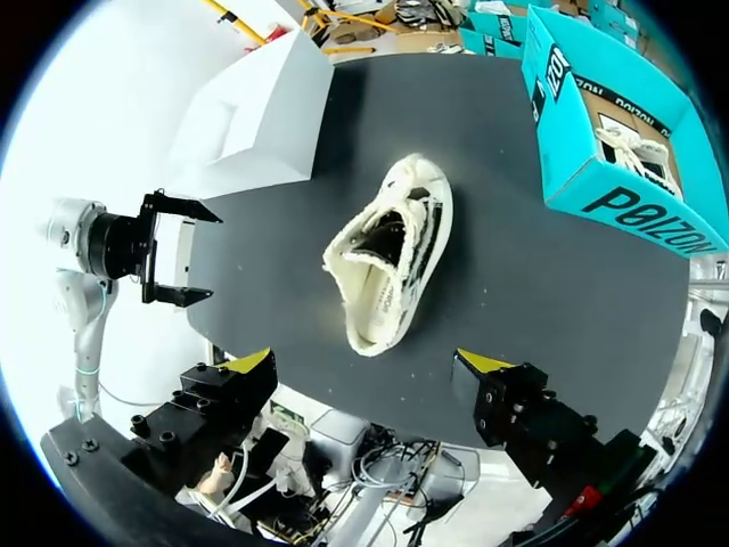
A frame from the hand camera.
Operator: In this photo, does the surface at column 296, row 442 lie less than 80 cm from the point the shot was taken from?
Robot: No
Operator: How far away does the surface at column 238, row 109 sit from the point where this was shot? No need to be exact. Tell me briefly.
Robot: Depth: 50 cm.
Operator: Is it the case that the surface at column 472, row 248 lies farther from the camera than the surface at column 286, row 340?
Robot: No
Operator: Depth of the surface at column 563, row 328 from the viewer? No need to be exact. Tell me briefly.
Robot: Maybe 24 cm.
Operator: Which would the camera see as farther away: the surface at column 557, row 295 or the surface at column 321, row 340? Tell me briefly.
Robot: The surface at column 321, row 340.
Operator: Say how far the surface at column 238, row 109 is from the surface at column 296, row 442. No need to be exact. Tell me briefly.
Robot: About 190 cm apart.
